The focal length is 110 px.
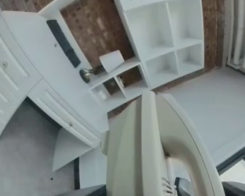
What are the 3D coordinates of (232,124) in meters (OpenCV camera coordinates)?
(1.019, 0.192, 0.694)

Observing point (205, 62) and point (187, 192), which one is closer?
point (187, 192)

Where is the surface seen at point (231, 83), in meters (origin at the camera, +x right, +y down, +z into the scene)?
(1.416, -0.322, 1.076)

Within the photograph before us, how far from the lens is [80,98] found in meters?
0.846

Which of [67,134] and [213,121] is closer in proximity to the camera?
[213,121]

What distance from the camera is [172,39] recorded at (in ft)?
2.988

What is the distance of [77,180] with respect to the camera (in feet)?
3.666

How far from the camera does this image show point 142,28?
3.452ft

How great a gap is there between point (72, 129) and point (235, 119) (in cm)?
143.1

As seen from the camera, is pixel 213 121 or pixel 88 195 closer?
pixel 88 195

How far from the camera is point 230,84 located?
1062 mm

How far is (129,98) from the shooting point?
1161 mm

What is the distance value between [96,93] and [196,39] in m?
1.122

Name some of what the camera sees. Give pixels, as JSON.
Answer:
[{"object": "cream telephone", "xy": [136, 162]}]

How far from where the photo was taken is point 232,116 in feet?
2.449

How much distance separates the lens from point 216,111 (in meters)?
0.889

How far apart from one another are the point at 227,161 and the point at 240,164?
24.4 centimetres

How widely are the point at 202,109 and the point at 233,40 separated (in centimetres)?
109.5
